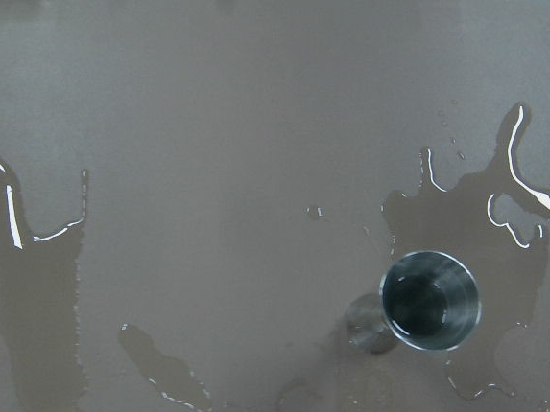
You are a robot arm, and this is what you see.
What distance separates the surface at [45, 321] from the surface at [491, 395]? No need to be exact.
Around 316 mm.

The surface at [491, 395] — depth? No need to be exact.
It's 302 mm away.

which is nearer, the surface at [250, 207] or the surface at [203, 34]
The surface at [250, 207], it seems.

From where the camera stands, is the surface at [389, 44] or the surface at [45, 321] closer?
The surface at [45, 321], I think.

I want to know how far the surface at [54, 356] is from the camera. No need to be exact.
Maybe 308 mm.

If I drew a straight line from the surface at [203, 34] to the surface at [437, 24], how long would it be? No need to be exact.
I'd say 209 mm.

